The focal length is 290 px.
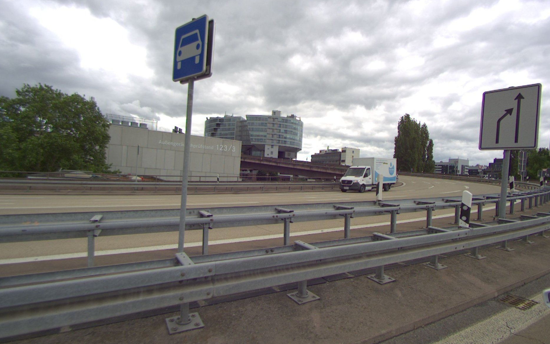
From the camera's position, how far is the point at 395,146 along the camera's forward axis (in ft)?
253

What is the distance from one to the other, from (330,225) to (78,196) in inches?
495

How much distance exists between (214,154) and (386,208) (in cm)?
6862

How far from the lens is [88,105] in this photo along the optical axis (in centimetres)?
4539

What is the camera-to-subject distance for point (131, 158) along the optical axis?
64124 mm

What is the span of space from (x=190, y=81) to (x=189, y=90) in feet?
0.52

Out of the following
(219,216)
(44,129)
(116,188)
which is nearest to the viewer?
(219,216)

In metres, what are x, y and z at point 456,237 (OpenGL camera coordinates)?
(2.80, -0.97, -4.47)

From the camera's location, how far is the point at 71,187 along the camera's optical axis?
17789mm

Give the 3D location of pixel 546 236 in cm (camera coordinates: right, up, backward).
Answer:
(673, -154, -717)

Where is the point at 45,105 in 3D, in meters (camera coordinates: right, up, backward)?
(-33.62, 9.32, -42.69)

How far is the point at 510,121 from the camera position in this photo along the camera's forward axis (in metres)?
7.79

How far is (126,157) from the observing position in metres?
63.7

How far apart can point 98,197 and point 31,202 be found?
3.27 meters

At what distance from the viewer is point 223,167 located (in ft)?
241

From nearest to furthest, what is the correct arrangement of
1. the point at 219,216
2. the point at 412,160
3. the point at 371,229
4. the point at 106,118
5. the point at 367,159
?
the point at 219,216, the point at 371,229, the point at 367,159, the point at 106,118, the point at 412,160

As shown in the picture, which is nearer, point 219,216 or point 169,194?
point 219,216

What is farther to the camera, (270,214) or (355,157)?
(355,157)

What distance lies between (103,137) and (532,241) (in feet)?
177

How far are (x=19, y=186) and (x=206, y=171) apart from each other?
5473cm

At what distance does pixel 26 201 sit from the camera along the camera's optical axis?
1057cm

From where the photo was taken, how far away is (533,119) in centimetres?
750

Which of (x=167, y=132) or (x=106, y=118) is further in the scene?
(x=167, y=132)
